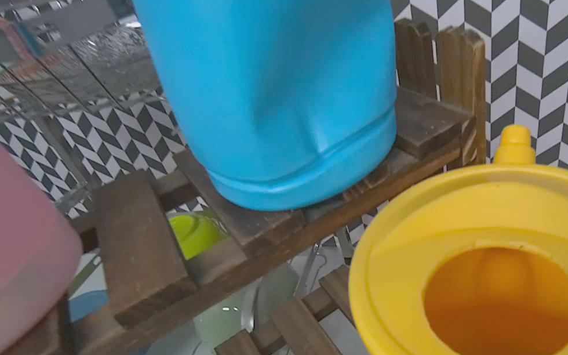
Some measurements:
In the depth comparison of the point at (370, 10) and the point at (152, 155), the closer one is the point at (370, 10).
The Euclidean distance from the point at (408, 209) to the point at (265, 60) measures 0.061m.
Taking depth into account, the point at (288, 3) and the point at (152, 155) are 0.485m apart.
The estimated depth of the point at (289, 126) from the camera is 0.134m.
